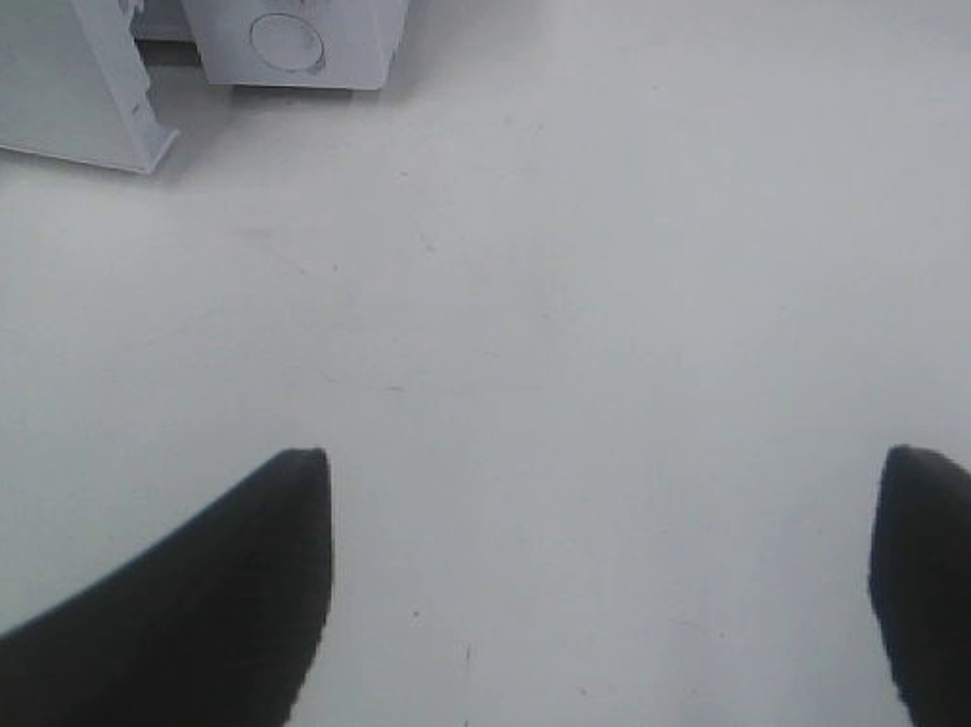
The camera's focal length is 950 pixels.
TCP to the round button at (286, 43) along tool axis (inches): 15.7
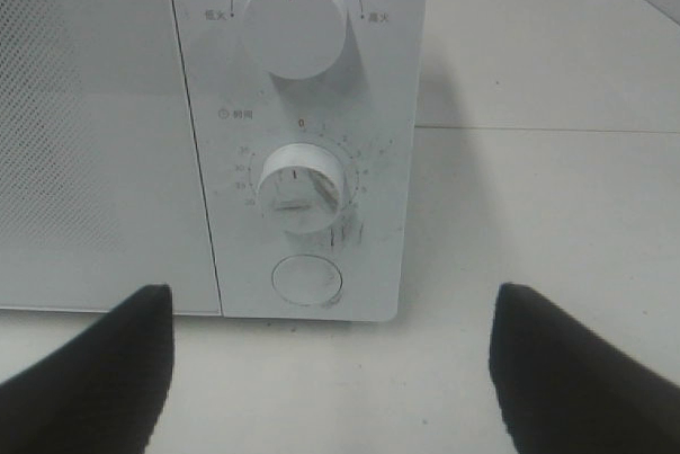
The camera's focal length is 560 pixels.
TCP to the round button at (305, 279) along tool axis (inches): 5.8
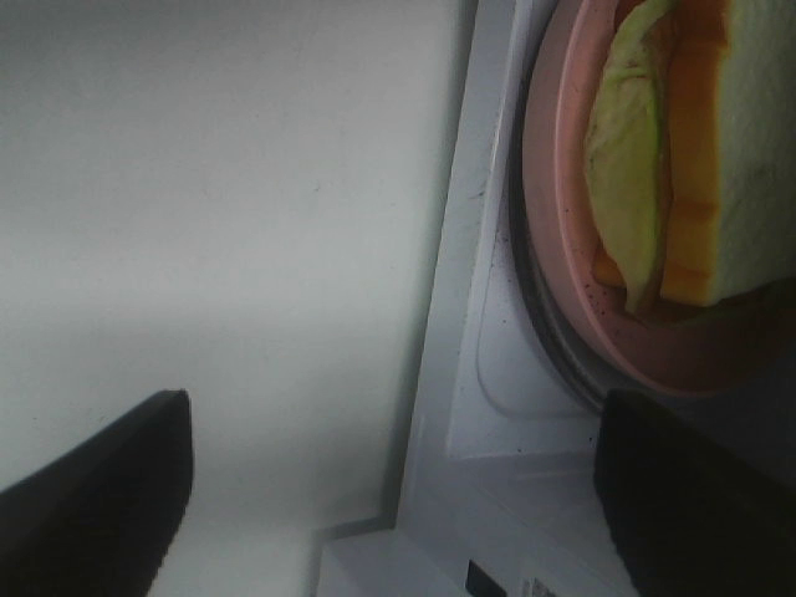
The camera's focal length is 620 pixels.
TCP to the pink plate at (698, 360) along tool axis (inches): 5.7
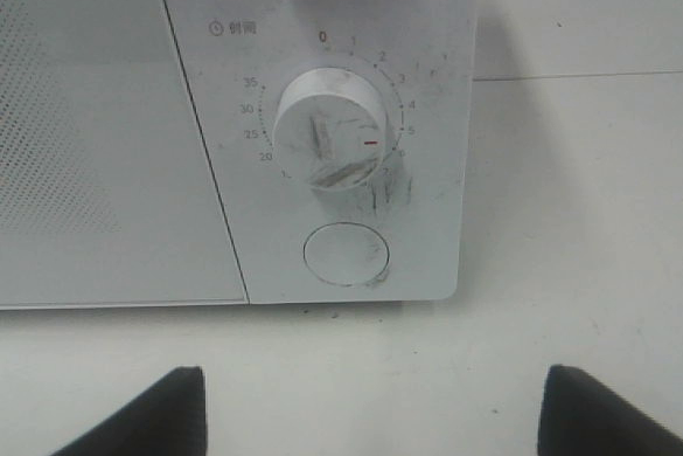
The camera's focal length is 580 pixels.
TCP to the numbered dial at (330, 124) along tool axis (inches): 3.3
